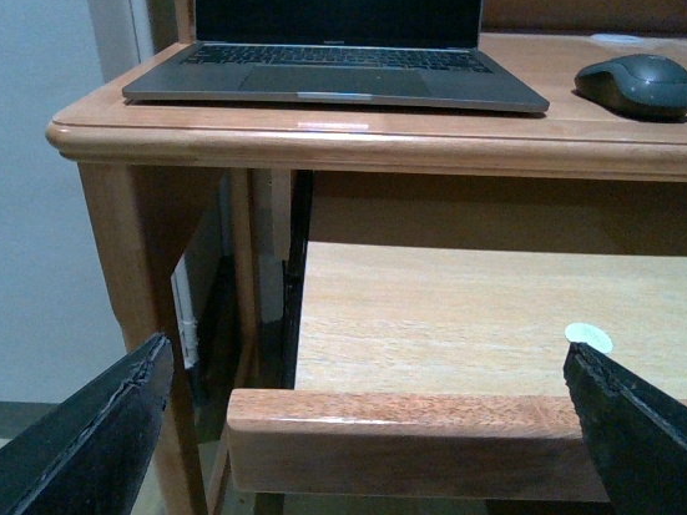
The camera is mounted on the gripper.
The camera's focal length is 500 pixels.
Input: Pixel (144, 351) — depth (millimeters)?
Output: 90 mm
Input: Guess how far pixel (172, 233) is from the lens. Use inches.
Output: 16.8 in
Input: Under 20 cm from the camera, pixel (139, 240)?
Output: Nope
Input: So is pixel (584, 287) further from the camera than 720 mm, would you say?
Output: Nope
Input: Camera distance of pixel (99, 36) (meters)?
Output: 0.568 m
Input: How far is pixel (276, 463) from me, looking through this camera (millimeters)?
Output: 191 mm
